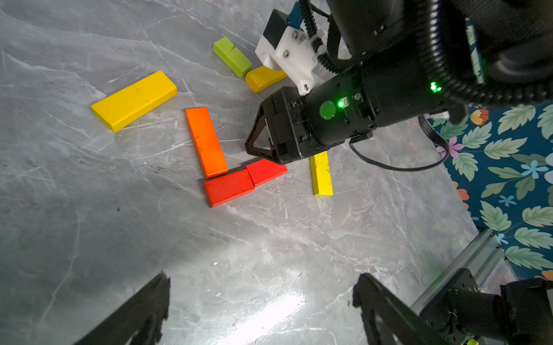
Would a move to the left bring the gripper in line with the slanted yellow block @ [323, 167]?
No.
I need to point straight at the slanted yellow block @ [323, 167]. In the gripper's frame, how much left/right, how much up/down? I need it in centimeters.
Right: 9.4cm; down: 4.8cm.
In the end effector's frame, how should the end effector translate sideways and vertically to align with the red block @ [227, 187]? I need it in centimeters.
Left: 4.9cm; down: 3.5cm.
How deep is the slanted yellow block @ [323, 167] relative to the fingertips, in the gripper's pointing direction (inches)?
Around 9.0in.
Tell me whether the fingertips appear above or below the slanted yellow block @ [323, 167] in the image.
Below.
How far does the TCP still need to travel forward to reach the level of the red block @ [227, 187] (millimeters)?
Around 145mm.
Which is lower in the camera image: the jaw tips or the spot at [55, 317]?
The spot at [55, 317].
